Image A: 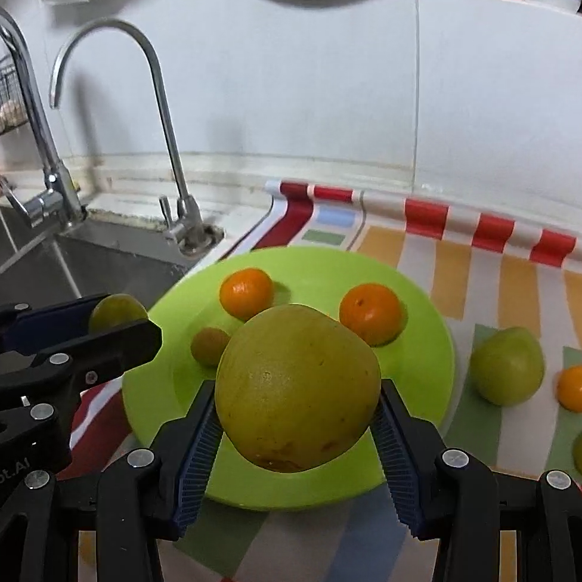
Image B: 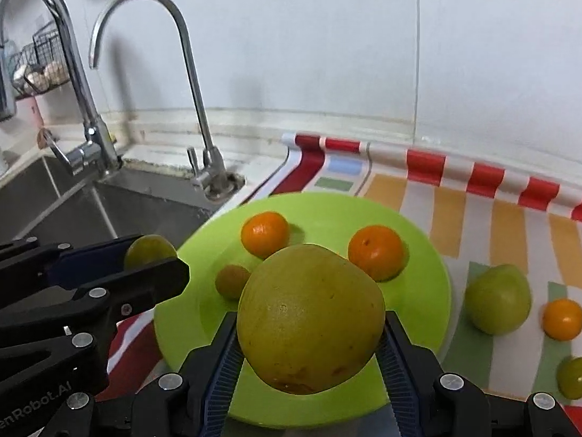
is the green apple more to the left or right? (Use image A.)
right
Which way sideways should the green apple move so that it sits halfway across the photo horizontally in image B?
left
